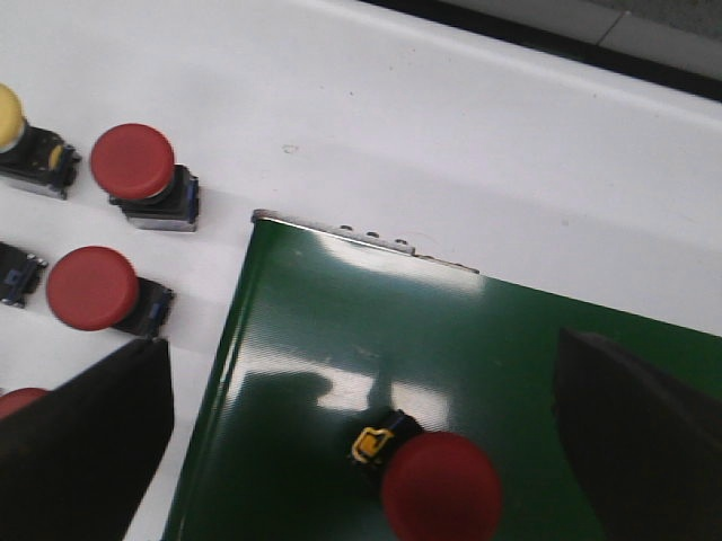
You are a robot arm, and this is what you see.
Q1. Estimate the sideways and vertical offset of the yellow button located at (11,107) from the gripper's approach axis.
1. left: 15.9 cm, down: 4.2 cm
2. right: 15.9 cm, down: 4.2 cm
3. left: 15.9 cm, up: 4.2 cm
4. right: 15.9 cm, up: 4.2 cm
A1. 3. left: 15.9 cm, up: 4.2 cm

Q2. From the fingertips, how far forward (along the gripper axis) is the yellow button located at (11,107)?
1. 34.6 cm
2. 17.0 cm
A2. 2. 17.0 cm

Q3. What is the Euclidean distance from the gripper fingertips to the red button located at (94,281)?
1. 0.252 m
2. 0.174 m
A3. 2. 0.174 m

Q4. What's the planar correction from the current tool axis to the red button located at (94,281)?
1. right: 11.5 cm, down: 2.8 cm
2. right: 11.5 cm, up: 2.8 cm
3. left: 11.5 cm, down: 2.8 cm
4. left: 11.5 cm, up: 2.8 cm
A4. 3. left: 11.5 cm, down: 2.8 cm

